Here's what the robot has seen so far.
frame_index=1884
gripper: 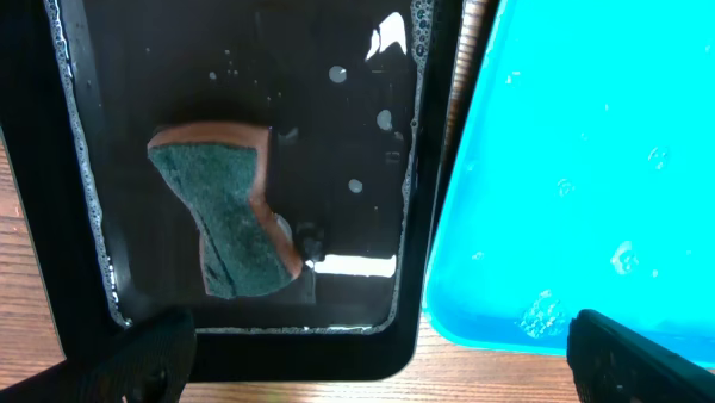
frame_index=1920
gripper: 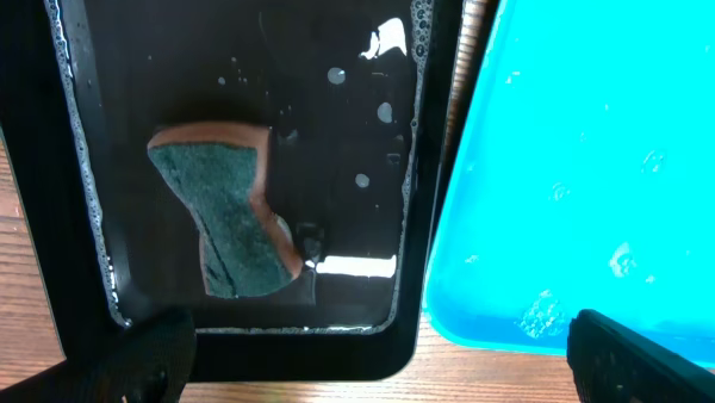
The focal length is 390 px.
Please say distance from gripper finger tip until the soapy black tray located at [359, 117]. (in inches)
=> 5.2
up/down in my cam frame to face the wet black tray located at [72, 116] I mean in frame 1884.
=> up
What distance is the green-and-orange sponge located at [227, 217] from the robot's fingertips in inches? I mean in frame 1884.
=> 5.2
